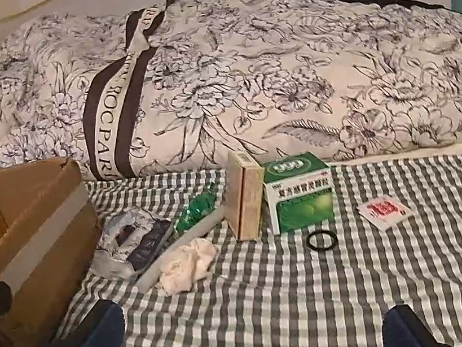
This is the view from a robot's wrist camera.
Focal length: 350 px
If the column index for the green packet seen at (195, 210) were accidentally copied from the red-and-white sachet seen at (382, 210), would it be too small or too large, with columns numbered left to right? too large
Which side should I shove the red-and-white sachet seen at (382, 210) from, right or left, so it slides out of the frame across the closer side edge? left
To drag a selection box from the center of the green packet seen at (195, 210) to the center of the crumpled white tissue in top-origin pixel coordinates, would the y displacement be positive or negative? positive
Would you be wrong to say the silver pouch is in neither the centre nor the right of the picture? no
